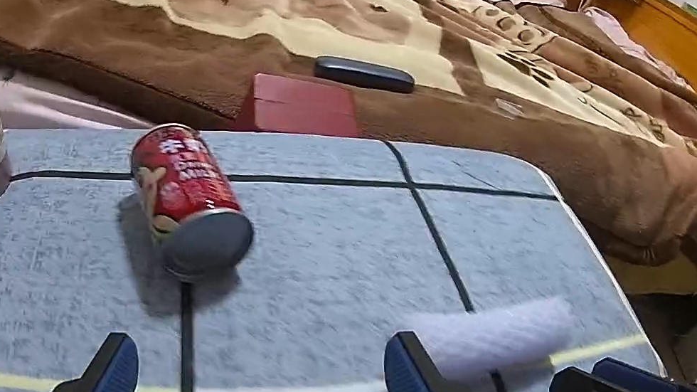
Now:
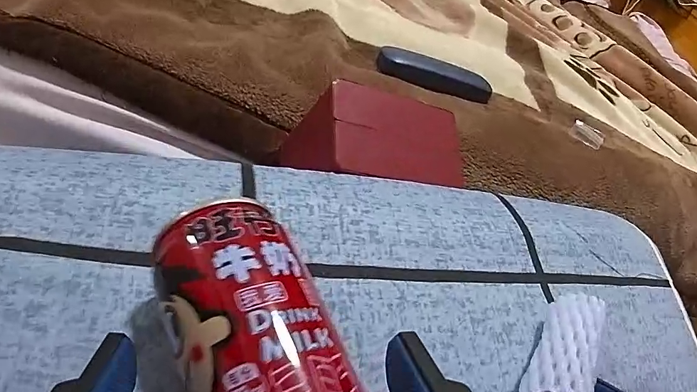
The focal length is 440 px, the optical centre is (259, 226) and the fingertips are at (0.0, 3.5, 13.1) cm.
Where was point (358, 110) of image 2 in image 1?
[275, 92]
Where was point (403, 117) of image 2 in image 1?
[311, 95]
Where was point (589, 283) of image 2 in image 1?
[459, 191]
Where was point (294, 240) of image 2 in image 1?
[220, 163]
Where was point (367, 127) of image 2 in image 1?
[281, 102]
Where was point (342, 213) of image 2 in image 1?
[253, 148]
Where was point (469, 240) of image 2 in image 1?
[348, 162]
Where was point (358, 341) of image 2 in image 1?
[258, 212]
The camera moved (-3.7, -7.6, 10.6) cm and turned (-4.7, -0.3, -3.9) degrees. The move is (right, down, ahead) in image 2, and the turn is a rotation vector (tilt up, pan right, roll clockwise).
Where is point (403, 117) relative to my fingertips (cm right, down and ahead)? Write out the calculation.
Same point in image 1: (311, 95)
Lens distortion: too large to triangulate
Depth ≈ 26.3 cm
Right of the camera ≈ 9.2 cm
Down from the camera ≈ -6.9 cm
Offset = (right, down, depth) - fingertips = (9.2, -6.9, 26.3) - (0.0, 3.5, 13.1) = (9.2, -10.4, 13.2) cm
If I closed now, would that point be between the fingertips? no
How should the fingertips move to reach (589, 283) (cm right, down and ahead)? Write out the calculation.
Same point in image 1: (459, 191)
Lens distortion: too large to triangulate
Depth ≈ 20.5 cm
Right of the camera ≈ 19.7 cm
Down from the camera ≈ 3.4 cm
Offset = (right, down, depth) - fingertips = (19.7, 3.4, 20.5) - (0.0, 3.5, 13.1) = (19.7, -0.1, 7.4) cm
If I closed now, would that point be between the fingertips? no
